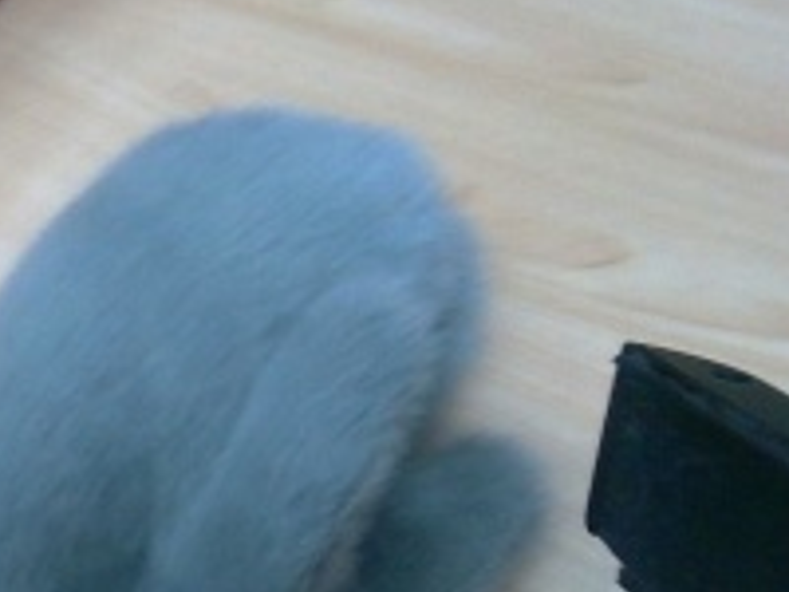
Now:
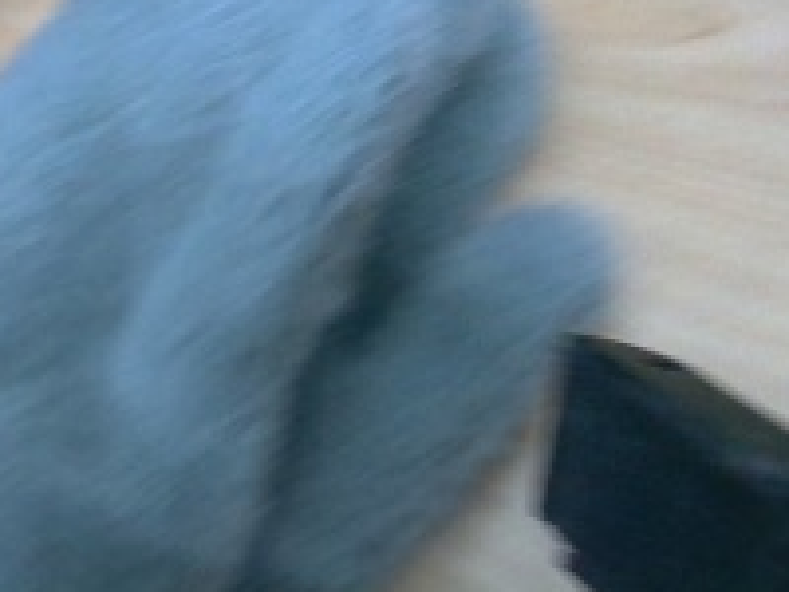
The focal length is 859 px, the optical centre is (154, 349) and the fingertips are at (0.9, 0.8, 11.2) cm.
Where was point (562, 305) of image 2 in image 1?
[511, 536]
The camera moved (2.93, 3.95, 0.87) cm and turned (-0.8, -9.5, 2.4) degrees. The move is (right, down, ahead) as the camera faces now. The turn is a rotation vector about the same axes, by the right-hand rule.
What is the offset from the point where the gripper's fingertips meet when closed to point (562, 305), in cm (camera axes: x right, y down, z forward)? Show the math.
In image 1: (511, 536)
Lens distortion: small
Corrected for the turn = (511, 536) rotated by (0.8, 9.5, -2.4) degrees = (699, 520)
Shift in y = 520 - 305 = 215 px
Pixels from centre = 520 - 349 = 171 px
Depth = (focal length * move down - pixels from centre * move ahead) / shift = (859 * 3.95 - 171 * 0.87) / 215 = (3393.05 - 148.77) / 215 = 3244.28 / 215 = 15.1 cm
Right of the camera = (x - centre x) * depth / focal length = (562 - 154) * 15.1 / 859 = 7.2 cm
Down from the camera = (y - centre y) * depth / focal length = (305 - 349) * 15.1 / 859 = -0.8 cm
From the fingertips = (right, down, depth) - fingertips = (7.2, -0.8, 15.1) - (0.9, 0.8, 11.2) = (6.3, -1.6, 3.9) cm
Would closing now pinch that exact spot? no
